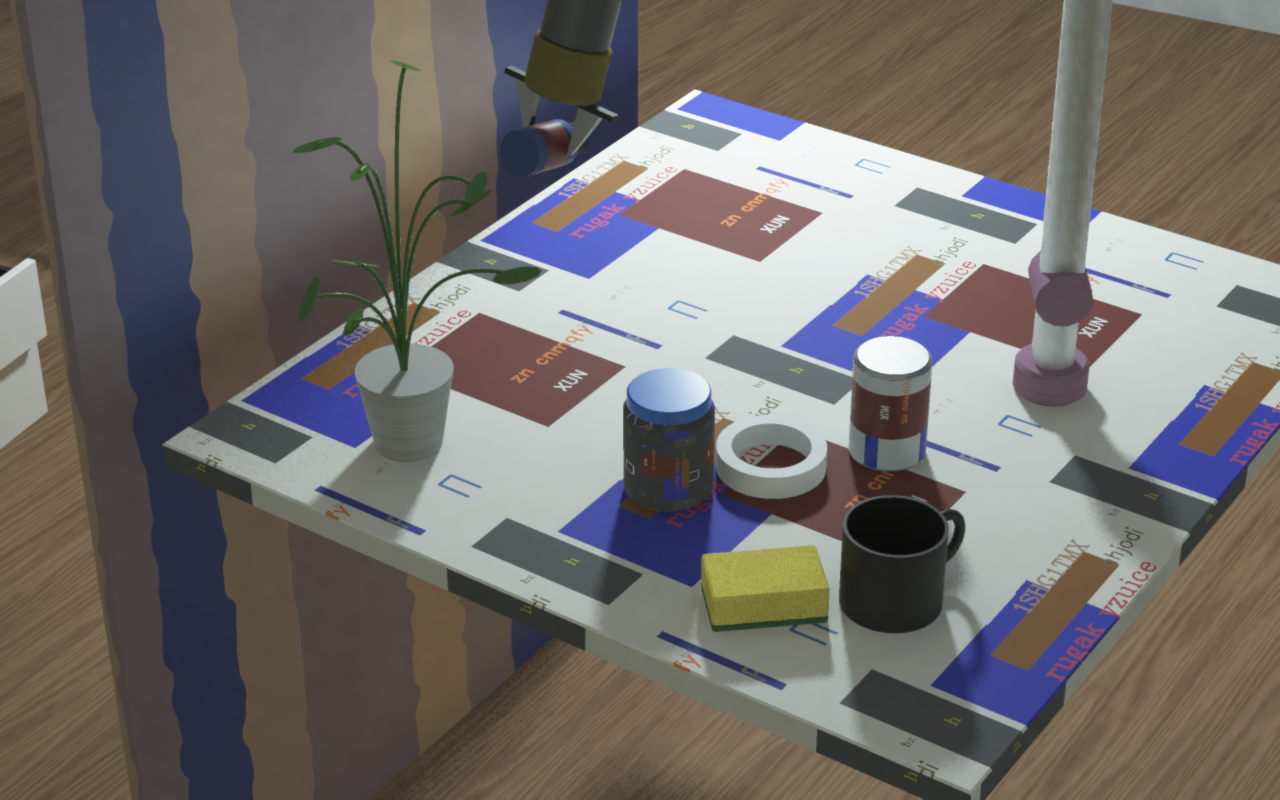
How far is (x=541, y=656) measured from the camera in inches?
131.15

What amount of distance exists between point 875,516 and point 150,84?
0.802 metres

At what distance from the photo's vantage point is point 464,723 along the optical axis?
3.217m

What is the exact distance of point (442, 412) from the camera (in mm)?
2349

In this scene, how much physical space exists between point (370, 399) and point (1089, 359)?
2.413ft

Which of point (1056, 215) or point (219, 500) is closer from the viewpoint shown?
point (1056, 215)

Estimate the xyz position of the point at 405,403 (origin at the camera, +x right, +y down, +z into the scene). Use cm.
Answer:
(-21.9, 0.3, 231.2)

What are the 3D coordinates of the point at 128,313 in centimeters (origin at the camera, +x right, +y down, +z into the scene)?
(-50.2, -8.5, 242.9)

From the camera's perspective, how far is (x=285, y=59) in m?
2.508

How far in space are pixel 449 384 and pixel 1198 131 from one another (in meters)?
2.631

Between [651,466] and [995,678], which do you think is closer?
[995,678]

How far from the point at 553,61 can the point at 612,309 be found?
40.3 centimetres

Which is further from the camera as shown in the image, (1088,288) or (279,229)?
(279,229)

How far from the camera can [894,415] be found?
2.308m

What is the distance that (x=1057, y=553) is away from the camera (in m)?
2.240

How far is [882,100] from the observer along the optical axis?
186.15 inches

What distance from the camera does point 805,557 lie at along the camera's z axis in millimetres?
2174
